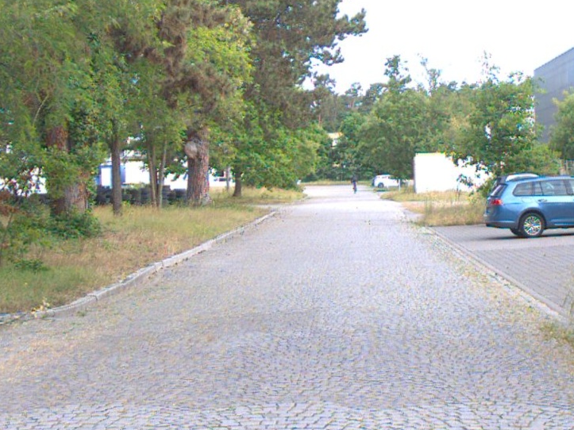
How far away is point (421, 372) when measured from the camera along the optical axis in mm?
10116

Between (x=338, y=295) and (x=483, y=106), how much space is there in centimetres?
2815

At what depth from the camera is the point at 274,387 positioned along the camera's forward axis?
9548 mm

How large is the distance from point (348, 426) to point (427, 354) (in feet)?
11.2

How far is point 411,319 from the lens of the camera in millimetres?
14069

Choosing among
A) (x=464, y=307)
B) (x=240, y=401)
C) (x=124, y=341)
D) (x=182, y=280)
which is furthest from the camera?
(x=182, y=280)

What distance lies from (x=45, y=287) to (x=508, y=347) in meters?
7.80

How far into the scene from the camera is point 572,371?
10.2 m

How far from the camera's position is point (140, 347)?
12.3 m

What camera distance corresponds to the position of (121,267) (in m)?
22.2

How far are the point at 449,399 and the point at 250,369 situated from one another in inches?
86.0

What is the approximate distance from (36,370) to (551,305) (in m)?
7.51

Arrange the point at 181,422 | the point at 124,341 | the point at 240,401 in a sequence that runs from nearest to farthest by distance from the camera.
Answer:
the point at 181,422 < the point at 240,401 < the point at 124,341

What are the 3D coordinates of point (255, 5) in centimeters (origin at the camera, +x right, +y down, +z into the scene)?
(-115, -739, 4719)

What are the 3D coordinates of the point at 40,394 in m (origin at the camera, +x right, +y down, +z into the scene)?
(-1.85, 1.29, 9.81)

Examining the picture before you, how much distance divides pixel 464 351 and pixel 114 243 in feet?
51.0

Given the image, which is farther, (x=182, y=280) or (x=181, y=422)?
(x=182, y=280)

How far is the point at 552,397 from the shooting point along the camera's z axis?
29.3 ft

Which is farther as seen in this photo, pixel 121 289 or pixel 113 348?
pixel 121 289

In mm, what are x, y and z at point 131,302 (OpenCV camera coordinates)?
(-2136, 1146, 17842)

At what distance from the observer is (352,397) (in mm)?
9003

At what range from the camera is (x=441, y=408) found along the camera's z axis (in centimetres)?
849

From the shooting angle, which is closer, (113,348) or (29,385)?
(29,385)
